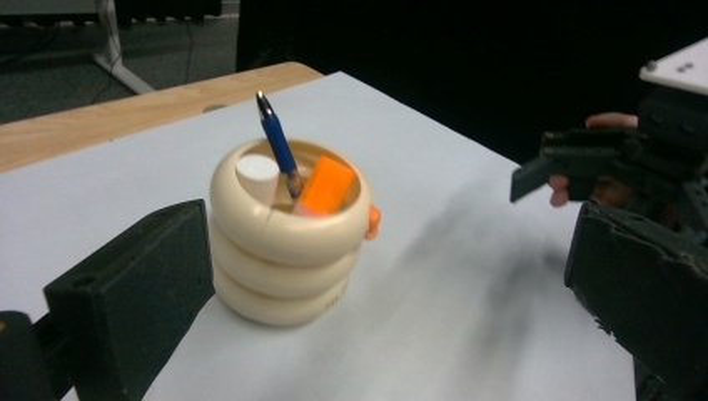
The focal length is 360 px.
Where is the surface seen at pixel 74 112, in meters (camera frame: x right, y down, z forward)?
(-0.308, -0.097, 0.396)

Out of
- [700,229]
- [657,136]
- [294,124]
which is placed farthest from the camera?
[294,124]

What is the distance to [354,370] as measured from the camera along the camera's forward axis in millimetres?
243

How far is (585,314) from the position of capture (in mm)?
344

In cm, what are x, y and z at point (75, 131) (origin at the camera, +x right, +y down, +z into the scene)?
(-29.0, -7.3, 37.5)

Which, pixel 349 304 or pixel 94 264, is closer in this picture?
pixel 94 264

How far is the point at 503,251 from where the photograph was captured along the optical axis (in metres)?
0.383

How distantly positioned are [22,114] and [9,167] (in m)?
1.321

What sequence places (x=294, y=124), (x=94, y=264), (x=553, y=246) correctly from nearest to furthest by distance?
(x=94, y=264), (x=553, y=246), (x=294, y=124)

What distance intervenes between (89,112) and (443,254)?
1.362 ft

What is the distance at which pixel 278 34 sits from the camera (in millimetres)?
1463

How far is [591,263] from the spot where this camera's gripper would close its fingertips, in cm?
5.5

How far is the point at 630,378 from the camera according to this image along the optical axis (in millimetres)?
301

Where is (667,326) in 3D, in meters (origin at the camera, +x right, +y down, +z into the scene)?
(0.056, 0.023, 0.065)

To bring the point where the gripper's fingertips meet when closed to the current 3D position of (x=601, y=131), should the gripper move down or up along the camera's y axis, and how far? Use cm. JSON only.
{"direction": "up", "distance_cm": 6.0}

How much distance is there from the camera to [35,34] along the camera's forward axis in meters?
1.691

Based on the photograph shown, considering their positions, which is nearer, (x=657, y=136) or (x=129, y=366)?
(x=129, y=366)

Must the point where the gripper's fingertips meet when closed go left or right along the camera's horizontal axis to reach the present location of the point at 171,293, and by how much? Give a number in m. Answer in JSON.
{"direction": "left", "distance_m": 0.047}

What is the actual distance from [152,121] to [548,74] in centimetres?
102.3

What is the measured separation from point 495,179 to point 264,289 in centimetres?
38.3

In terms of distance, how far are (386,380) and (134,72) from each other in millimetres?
1909

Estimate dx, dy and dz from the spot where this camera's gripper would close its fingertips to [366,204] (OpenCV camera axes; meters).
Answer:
(-0.002, -0.005, 0.110)

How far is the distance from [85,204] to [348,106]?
1.182 feet

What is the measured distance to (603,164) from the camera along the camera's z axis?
0.257 metres

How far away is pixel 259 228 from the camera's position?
0.628ft

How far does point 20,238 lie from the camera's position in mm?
249

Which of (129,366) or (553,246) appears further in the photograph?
(553,246)
